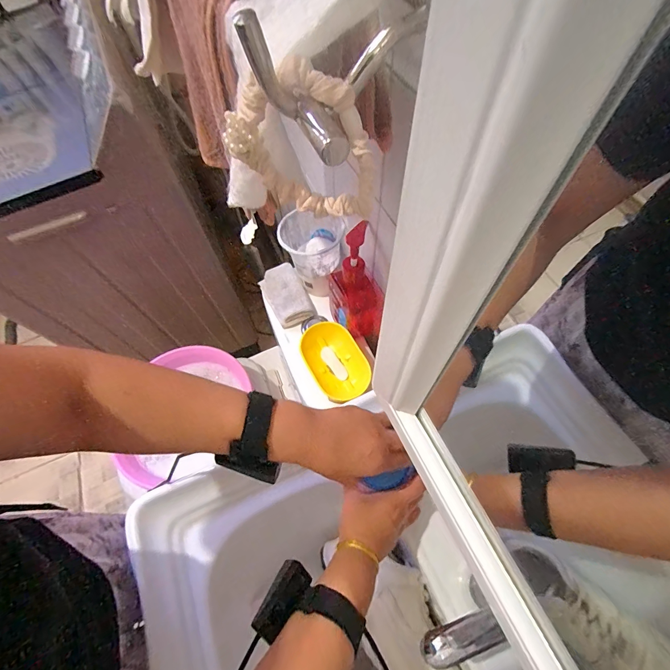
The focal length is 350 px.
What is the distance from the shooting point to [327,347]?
0.634 meters

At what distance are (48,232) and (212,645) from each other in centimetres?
79.8

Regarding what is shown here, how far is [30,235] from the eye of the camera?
2.311 feet

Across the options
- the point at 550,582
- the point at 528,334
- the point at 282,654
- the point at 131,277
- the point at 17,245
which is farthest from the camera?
the point at 131,277

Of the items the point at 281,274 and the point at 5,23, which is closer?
the point at 281,274

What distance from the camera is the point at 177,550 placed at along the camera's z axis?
0.507 metres

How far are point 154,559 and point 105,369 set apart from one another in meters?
0.351

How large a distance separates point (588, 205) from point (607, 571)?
55.3 cm

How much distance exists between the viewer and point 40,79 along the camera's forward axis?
51.87 inches

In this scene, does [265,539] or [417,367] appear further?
[265,539]

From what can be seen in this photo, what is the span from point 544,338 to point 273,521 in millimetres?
549

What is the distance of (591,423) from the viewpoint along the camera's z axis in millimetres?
566

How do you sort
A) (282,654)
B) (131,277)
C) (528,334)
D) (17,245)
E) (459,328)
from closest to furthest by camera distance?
1. (459,328)
2. (282,654)
3. (528,334)
4. (17,245)
5. (131,277)

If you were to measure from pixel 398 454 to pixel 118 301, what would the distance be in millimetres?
908

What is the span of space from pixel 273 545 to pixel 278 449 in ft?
0.978

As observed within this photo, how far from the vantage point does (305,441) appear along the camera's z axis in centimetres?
34.4

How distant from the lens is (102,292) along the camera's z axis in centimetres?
91.4

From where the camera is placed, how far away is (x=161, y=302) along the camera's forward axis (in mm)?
1047

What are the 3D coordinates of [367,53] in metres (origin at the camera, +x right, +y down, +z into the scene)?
(0.012, -0.106, 0.131)

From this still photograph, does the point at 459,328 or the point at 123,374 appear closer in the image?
the point at 459,328

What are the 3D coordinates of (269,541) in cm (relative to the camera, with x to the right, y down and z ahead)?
(-10.1, 32.0, 53.8)

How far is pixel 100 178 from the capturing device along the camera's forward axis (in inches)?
26.10

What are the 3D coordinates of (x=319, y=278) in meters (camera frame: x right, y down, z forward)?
(-0.030, -0.111, 0.681)
